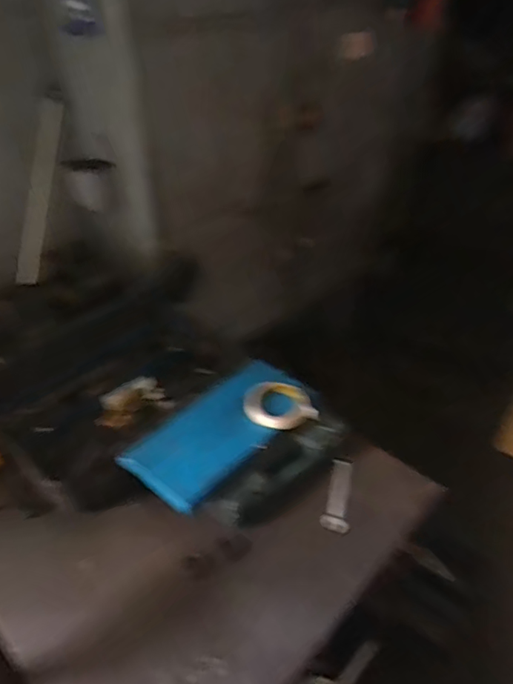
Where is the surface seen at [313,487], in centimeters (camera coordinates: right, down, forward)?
(9.3, 23.9, 84.5)

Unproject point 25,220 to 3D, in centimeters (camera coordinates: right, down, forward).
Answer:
(-53.7, -28.3, 119.6)

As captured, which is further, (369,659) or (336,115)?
(336,115)

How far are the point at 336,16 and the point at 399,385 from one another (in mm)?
1358

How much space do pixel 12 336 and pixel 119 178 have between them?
43.2 centimetres

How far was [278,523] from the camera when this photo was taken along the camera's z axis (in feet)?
2.64

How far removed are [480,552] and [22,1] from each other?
81.43 inches

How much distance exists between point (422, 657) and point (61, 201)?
1389mm

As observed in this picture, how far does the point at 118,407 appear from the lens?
0.98 metres

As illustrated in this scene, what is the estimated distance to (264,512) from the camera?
0.81 metres

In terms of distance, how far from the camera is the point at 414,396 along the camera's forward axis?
7.069 feet

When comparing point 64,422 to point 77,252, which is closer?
point 64,422

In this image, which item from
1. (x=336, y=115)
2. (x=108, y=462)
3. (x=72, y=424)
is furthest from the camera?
(x=336, y=115)

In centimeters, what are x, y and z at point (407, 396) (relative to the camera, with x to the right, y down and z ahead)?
(63.2, 22.7, 216.2)

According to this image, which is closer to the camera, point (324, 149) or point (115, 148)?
point (115, 148)

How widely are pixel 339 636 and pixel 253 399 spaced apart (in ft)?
2.52

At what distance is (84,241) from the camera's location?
47.83 inches

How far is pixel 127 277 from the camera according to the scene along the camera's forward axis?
1220 millimetres

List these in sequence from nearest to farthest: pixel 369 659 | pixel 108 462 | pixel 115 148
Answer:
pixel 108 462 < pixel 115 148 < pixel 369 659

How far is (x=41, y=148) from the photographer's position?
119.9 centimetres

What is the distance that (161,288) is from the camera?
121.8cm

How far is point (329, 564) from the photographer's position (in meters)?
0.77

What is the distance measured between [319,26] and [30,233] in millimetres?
1162
